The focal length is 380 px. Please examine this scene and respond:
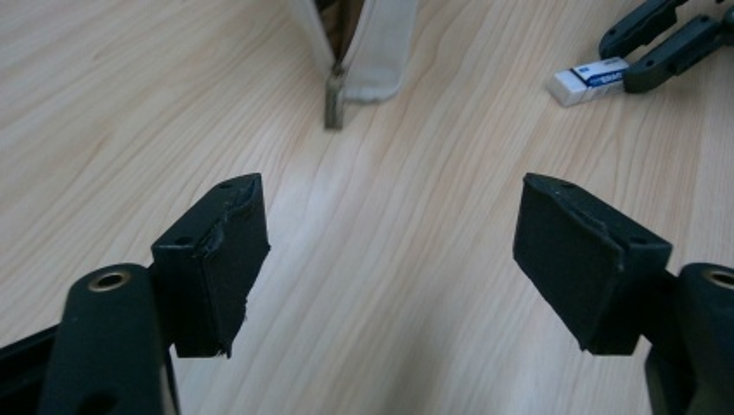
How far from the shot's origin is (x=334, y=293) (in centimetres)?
15.1

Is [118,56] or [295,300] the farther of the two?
[118,56]

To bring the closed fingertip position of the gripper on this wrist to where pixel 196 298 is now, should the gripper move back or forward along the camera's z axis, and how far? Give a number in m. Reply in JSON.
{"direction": "back", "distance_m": 0.034}

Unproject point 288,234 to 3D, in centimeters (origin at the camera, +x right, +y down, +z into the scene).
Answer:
(-3.5, 1.2, 16.6)

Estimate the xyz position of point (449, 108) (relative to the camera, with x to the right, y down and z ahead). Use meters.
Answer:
(0.045, -0.055, 0.208)

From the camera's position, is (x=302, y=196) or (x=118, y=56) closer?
(x=302, y=196)

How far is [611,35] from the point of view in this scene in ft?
0.686

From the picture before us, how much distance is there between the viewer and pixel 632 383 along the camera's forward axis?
132mm

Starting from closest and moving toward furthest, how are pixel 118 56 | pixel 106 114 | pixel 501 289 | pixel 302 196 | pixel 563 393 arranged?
pixel 563 393 < pixel 501 289 < pixel 302 196 < pixel 106 114 < pixel 118 56

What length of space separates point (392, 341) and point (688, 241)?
136 mm

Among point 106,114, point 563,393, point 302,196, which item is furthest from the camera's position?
point 106,114

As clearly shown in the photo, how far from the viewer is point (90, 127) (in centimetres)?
20.3

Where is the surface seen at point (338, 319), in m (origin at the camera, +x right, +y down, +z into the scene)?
(-0.011, 0.043, 0.146)

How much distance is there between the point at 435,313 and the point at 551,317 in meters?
0.045

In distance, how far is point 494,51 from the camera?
0.774 ft

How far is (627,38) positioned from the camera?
204 millimetres

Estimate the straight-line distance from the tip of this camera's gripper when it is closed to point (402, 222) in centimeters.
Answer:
6.3

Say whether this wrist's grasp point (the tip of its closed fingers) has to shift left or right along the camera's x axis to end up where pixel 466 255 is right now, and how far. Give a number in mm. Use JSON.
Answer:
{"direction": "right", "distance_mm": 37}

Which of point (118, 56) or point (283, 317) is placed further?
point (118, 56)

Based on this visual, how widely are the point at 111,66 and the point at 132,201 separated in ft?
0.366

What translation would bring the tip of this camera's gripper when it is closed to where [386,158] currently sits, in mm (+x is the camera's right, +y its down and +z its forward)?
(5, -20, 81)

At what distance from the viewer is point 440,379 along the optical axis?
0.438 feet

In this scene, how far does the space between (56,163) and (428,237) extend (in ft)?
0.624

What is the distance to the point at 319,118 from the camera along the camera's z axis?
205 mm

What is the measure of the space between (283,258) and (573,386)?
0.120 m

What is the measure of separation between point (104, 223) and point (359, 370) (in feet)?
0.434

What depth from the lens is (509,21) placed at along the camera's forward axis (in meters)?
0.254
